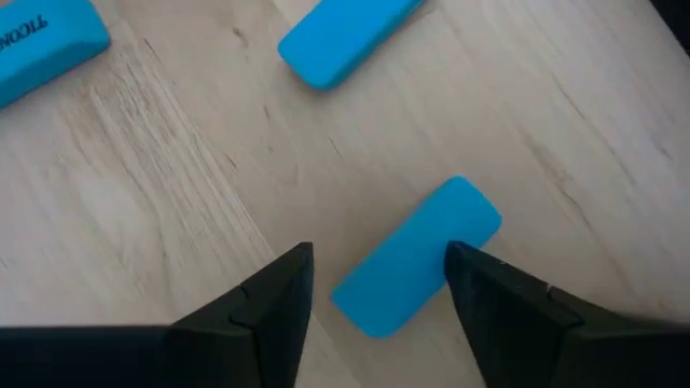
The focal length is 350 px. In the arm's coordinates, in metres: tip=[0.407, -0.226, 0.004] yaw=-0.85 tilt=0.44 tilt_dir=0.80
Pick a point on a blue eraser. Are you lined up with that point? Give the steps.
Blue eraser: pixel (396, 279)
Spot straight below the gripper: (381, 255)
Error right in the picture: about 0.004 m
Error up in the picture: about -0.006 m
Picture right, in the arm's axes = (cos(yaw), sin(yaw)) = (cos(-0.85), sin(-0.85)) = (0.660, -0.751)
Picture up, in the arm's axes = (-sin(yaw), cos(yaw)) = (0.751, 0.660)
Move = error right * picture right + error up * picture up = 0.004 * (0.660, -0.751) + (-0.006) * (0.751, 0.660) = (-0.002, -0.007) m
Goal = tip + move = (0.407, -0.226) + (-0.002, -0.007) = (0.405, -0.233) m
Length of the move = sqrt((-0.002)^2 + (-0.007)^2) = 0.007 m
Lined up (within 0.02 m)? 0.007 < 0.02, so yes
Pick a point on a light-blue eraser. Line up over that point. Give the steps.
Light-blue eraser: pixel (346, 26)
Spot straight below the gripper: (381, 255)
Error right in the picture: about -0.011 m
Error up in the picture: about 0.068 m
Picture right, in the arm's axes = (cos(yaw), sin(yaw)) = (cos(-0.85), sin(-0.85)) = (0.660, -0.751)
Picture up, in the arm's axes = (-sin(yaw), cos(yaw)) = (0.751, 0.660)
Move = error right * picture right + error up * picture up = -0.011 * (0.660, -0.751) + 0.068 * (0.751, 0.660) = (0.044, 0.053) m
Goal = tip + move = (0.407, -0.226) + (0.044, 0.053) = (0.451, -0.173) m
Length of the move = sqrt(0.044^2 + 0.053^2) = 0.069 m
Lined up before the move (within 0.02 m)? 0.069 >= 0.02, so no
